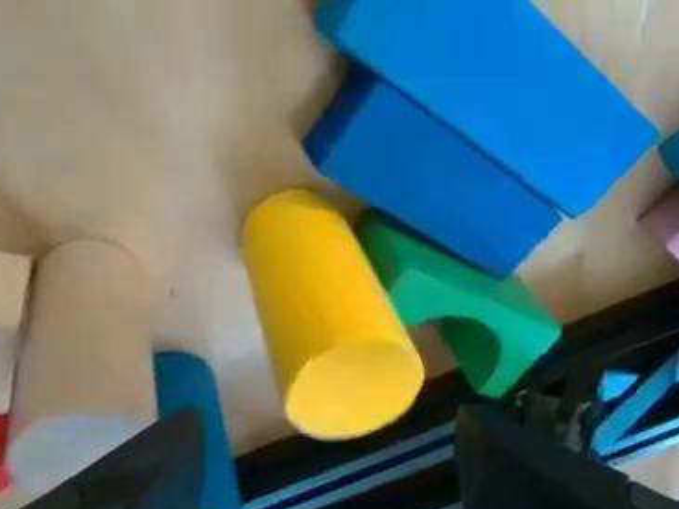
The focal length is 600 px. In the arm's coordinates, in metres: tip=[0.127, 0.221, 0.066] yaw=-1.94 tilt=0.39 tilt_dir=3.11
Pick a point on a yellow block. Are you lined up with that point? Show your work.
Yellow block: at (345, 360)
Where the gripper would land: (317, 354)
Error right in the image ~ 0.006 m
Error up in the image ~ -0.002 m
Image right, in the arm's axes = (cos(yaw), sin(yaw)) = (cos(-1.94), sin(-1.94)) = (-0.361, -0.933)
Image up, in the arm's axes = (-sin(yaw), cos(yaw)) = (0.933, -0.361)
Move = error right * image right + error up * image up = 0.006 * (-0.361, -0.933) + (-0.002) * (0.933, -0.361) = (-0.004, -0.005) m
Target = tip + move = (0.127, 0.221) + (-0.004, -0.005) = (0.123, 0.216) m
Distance to move = sqrt((-0.004)**2 + (-0.005)**2) = 0.006 m
Lined up (within 0.02 m)? 0.006 < 0.02, so yes
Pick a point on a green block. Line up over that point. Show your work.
Green block: at (500, 331)
Where the gripper would land: (317, 354)
Error right in the image ~ 0.060 m
Error up in the image ~ -0.028 m (as if seen from straight overhead; perspective puts the point's pixel above the landing spot)
Image right, in the arm's axes = (cos(yaw), sin(yaw)) = (cos(-1.94), sin(-1.94)) = (-0.361, -0.933)
Image up, in the arm's axes = (-sin(yaw), cos(yaw)) = (0.933, -0.361)
Move = error right * image right + error up * image up = 0.060 * (-0.361, -0.933) + (-0.028) * (0.933, -0.361) = (-0.048, -0.046) m
Target = tip + move = (0.127, 0.221) + (-0.048, -0.046) = (0.079, 0.175) m
Distance to move = sqrt((-0.048)**2 + (-0.046)**2) = 0.066 m
Lined up before the move (within 0.02 m)? 0.066 >= 0.02, so no
